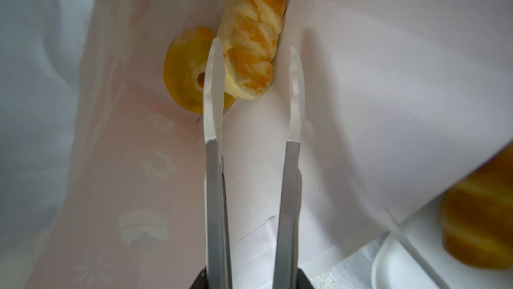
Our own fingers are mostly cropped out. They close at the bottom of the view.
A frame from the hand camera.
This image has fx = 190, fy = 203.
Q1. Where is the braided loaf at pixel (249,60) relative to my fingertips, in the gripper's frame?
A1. Right: 0.2 centimeters, then up: 8.9 centimeters, then forward: 12.8 centimeters.

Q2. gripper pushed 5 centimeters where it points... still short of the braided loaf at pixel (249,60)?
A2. Yes.

